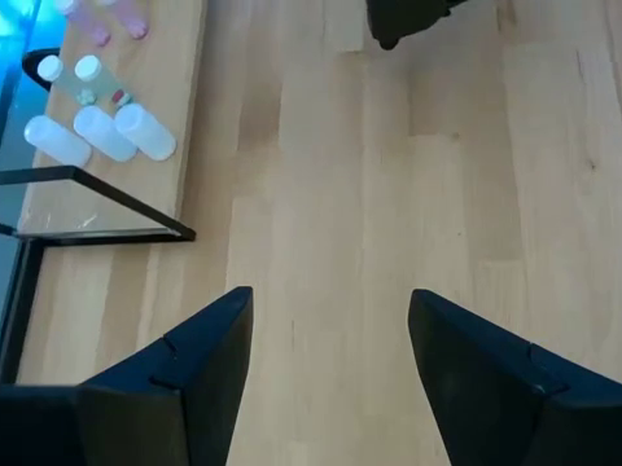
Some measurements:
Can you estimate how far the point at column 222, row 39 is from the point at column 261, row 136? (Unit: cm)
15.7
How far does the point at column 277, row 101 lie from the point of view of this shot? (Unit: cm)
48.0
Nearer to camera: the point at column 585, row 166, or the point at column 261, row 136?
point at column 585, row 166
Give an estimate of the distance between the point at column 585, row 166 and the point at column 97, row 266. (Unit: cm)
50.8
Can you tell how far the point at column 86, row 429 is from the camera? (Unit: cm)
3.7
